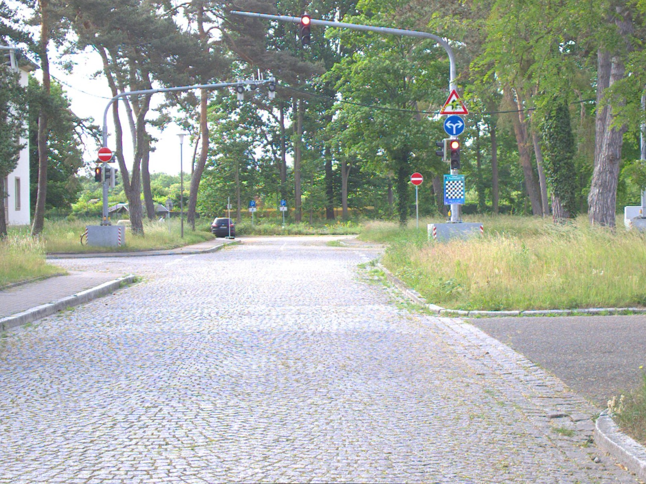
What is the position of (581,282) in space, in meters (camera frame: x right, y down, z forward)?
(4.00, 0.62, 21.45)

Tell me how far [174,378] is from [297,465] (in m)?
4.38

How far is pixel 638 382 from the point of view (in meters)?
12.3

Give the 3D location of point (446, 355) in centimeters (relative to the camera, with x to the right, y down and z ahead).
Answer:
(131, 119, 1470)

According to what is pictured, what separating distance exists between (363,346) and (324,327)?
7.46ft

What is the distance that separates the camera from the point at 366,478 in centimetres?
787

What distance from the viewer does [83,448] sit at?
9.02 metres

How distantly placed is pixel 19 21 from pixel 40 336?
39517mm

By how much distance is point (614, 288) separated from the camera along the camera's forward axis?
21.0 meters

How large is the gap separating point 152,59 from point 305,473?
53.2 m

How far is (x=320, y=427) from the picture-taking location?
382 inches

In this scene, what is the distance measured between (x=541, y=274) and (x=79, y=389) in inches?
540

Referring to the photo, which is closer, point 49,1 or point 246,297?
point 246,297

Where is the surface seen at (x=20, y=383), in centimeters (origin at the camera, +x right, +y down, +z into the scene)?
(-276, 128, 1259)

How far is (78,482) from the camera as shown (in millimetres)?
7666

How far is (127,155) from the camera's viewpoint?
56.6 metres

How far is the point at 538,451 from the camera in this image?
897 cm

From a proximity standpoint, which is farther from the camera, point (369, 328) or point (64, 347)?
point (369, 328)

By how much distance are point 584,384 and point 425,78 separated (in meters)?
58.6

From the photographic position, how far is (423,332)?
17.1 metres

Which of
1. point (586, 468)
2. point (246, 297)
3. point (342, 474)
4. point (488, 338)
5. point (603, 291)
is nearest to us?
point (342, 474)

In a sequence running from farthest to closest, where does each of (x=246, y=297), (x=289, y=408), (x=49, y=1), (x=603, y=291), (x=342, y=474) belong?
(x=49, y=1)
(x=246, y=297)
(x=603, y=291)
(x=289, y=408)
(x=342, y=474)
